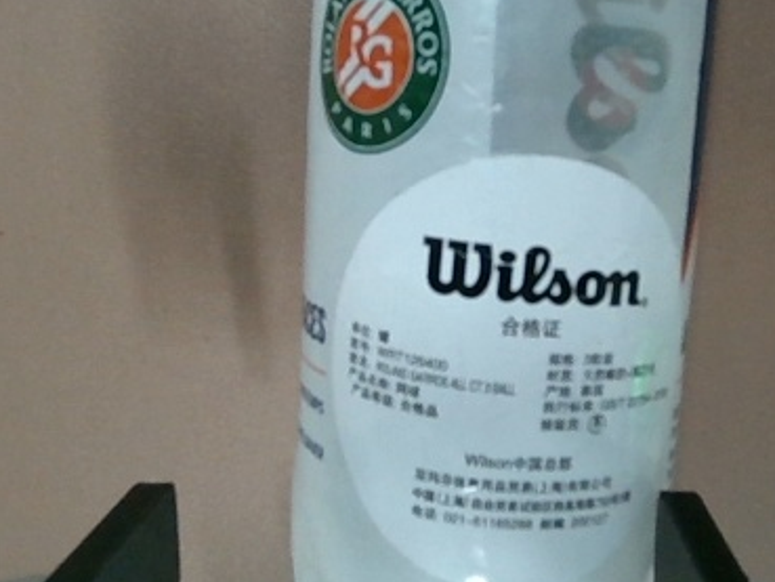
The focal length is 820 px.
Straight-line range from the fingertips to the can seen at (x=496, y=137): 0.088 metres.
